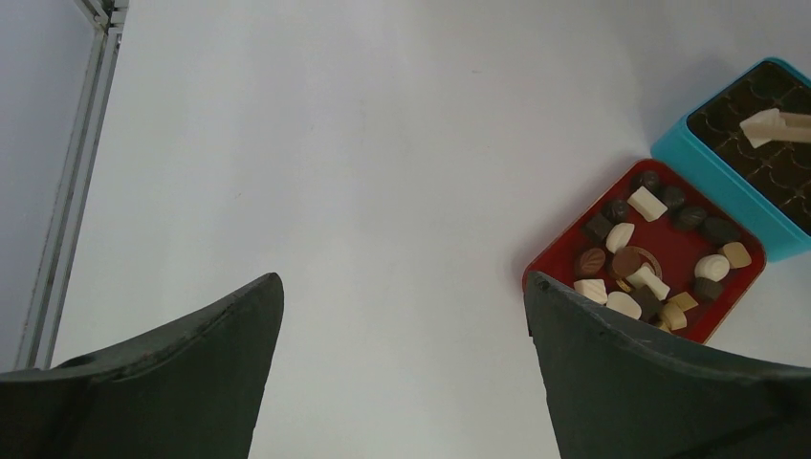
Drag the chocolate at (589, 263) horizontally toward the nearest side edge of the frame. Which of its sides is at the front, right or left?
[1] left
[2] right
2
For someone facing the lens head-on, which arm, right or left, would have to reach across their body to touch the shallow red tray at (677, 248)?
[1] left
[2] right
2
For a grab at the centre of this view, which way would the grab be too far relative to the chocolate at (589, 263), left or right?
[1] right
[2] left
2
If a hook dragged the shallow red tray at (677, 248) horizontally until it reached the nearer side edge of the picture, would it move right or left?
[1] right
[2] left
1
